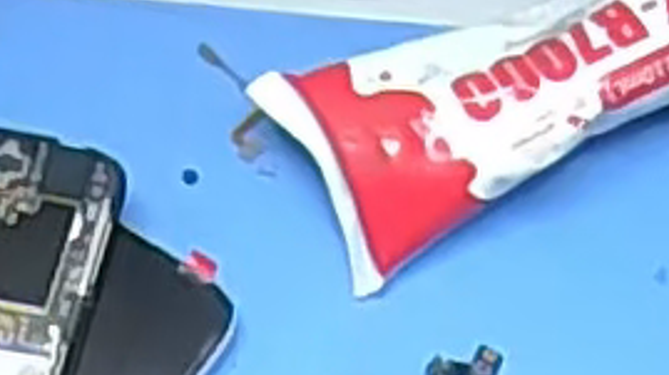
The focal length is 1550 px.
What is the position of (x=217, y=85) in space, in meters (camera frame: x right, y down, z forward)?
(-0.029, -0.025, 0.384)

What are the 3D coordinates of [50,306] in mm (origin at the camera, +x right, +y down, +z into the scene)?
(-59, 25, 334)

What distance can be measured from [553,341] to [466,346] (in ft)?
0.063

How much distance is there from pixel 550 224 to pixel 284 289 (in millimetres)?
62

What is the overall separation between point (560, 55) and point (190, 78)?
9.5cm

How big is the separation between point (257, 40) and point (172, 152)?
39 millimetres

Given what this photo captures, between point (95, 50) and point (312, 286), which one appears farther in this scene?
point (95, 50)

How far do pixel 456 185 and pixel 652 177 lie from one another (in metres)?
0.052

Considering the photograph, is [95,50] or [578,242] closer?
[578,242]

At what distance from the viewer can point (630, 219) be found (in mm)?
355

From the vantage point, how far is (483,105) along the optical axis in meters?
0.341

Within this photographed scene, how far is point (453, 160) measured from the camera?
341mm

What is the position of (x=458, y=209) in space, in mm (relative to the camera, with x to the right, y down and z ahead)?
(27, 5, 342)

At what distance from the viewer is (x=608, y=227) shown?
35.5 centimetres

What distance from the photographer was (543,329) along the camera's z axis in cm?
34.3

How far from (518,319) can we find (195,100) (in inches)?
3.84

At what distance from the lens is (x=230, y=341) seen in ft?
1.124

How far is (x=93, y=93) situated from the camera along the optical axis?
0.384 metres

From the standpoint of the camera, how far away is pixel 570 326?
0.343m

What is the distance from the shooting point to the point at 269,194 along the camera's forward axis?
36.7 centimetres
